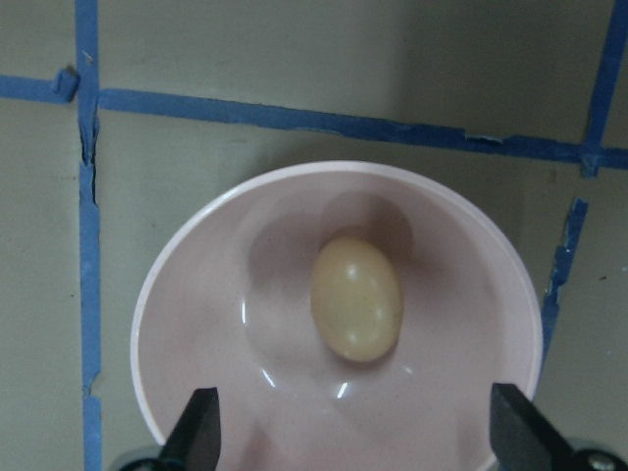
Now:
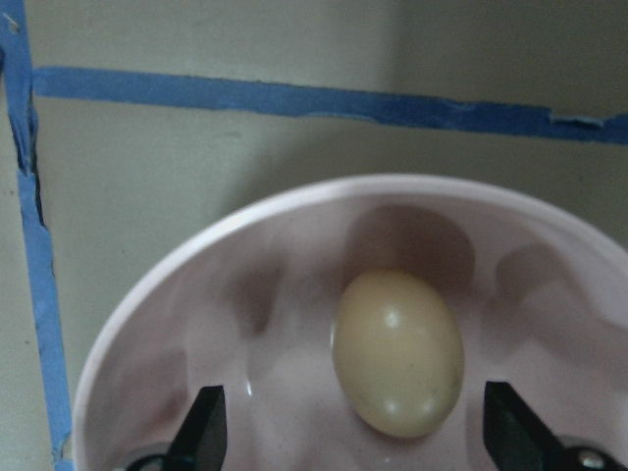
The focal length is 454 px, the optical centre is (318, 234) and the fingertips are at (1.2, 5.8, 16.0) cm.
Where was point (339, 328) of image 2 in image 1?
[314, 278]
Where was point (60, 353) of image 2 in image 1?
[97, 305]
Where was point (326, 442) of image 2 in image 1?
[300, 366]
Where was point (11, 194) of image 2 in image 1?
[73, 179]
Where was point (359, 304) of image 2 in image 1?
[329, 259]
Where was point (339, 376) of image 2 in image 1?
[314, 315]
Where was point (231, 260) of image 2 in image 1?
[240, 222]
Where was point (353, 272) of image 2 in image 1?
[326, 241]
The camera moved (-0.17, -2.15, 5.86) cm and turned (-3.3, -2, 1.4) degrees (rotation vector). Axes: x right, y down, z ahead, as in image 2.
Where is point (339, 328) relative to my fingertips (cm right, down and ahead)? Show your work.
Match in image 1: (314, 278)
Lens distortion: small
Without the rotation = (314, 278) rotated by (3.3, 2, -1.4) degrees = (331, 252)
Shift in y = 252 - 328 = -76 px
Pixels from centre = 252 - 234 = 18 px
Depth = (focal length * move down - pixels from centre * move ahead) / shift = (454 * (-2.15) - 18 * 5.86) / (-76) = (-976.1 - 105.48) / (-76) = -1081.58 / (-76) = 14.2 cm
Right of the camera = (x - centre x) * depth / focal length = (339 - 318) * 14.2 / 454 = 0.7 cm
Down from the camera = (y - centre y) * depth / focal length = (328 - 234) * 14.2 / 454 = 2.9 cm
From the fingertips = (right, down, depth) - fingertips = (0.7, 2.9, 14.2) - (1.2, 5.8, 16.0) = (-0.5, -2.9, -1.8) cm
Between the fingers? no
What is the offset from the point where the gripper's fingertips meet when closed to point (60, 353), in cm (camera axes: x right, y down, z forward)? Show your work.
Match in image 1: (97, 305)
Lens distortion: small
Without the rotation = (97, 305) rotated by (3.3, 2, -1.4) degrees = (119, 283)
Shift in y = 283 - 353 = -70 px
Pixels from centre = 283 - 234 = 49 px
Depth = (focal length * move down - pixels from centre * move ahead) / shift = (454 * (-2.15) - 49 * 5.86) / (-70) = (-976.1 - 287.14) / (-70) = -1263.24 / (-70) = 18.0 cm
Right of the camera = (x - centre x) * depth / focal length = (60 - 318) * 18.0 / 454 = -10.2 cm
Down from the camera = (y - centre y) * depth / focal length = (353 - 234) * 18.0 / 454 = 4.7 cm
From the fingertips = (right, down, depth) - fingertips = (-10.2, 4.7, 18.0) - (1.2, 5.8, 16.0) = (-11.4, -1.1, 2.0) cm
Between the fingers? no
